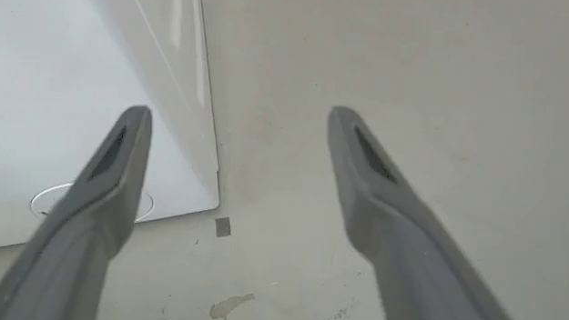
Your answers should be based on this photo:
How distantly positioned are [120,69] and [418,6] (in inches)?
18.83

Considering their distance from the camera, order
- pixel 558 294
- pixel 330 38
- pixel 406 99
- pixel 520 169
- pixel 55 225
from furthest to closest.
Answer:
pixel 330 38 → pixel 406 99 → pixel 520 169 → pixel 558 294 → pixel 55 225

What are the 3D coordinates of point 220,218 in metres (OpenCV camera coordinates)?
(-0.071, 0.065, 0.507)

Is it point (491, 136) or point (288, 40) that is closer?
point (491, 136)

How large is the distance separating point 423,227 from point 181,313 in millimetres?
427

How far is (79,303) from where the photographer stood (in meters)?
0.068

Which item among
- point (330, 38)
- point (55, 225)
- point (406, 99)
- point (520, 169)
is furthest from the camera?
point (330, 38)

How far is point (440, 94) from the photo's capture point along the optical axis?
21.65 inches

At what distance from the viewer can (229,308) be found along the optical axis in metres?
0.463

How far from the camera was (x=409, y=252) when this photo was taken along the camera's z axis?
0.259 feet

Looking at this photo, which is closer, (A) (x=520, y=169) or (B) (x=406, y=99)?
(A) (x=520, y=169)

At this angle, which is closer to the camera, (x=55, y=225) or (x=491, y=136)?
(x=55, y=225)

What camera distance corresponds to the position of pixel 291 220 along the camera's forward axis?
498mm

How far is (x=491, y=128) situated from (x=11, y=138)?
1.570ft

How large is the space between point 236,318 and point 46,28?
0.335 m

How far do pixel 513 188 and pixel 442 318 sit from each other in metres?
0.469

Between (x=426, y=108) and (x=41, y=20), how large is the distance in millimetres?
440

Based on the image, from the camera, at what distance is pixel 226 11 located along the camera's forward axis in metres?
0.658

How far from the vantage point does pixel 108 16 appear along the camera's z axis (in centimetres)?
22.7

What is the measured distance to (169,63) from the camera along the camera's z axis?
356 millimetres

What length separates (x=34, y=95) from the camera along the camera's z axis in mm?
267

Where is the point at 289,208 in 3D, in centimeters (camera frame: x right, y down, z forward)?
(0.4, 5.2, 50.4)

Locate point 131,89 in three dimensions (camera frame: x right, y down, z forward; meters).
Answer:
(-0.100, -0.046, 0.280)
